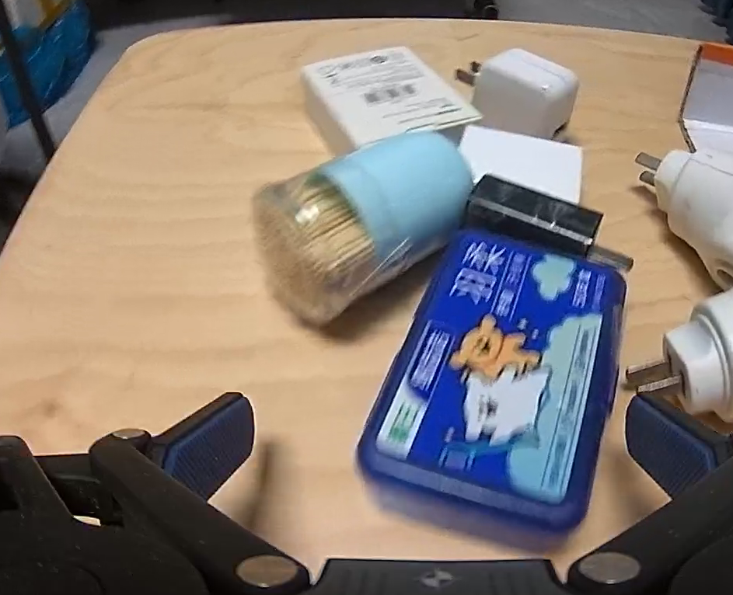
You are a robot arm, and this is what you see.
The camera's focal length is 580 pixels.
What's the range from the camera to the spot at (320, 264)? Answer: ~18.0 cm
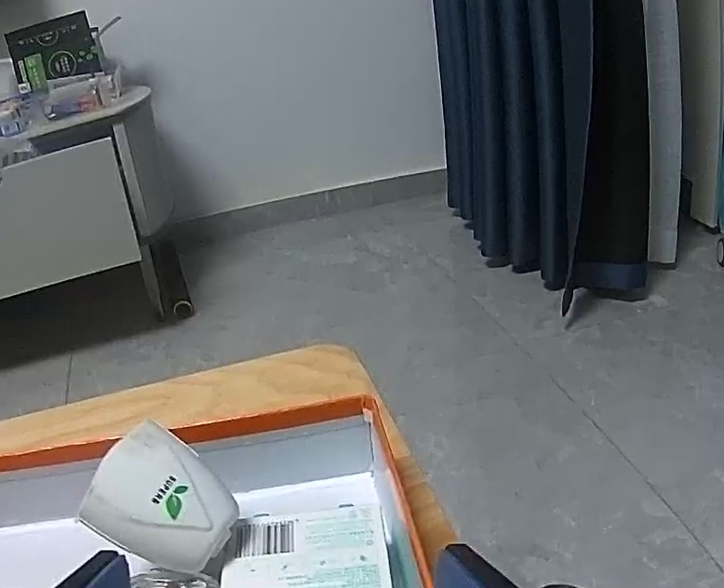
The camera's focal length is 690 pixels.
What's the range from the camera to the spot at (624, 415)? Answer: ~98.6 cm
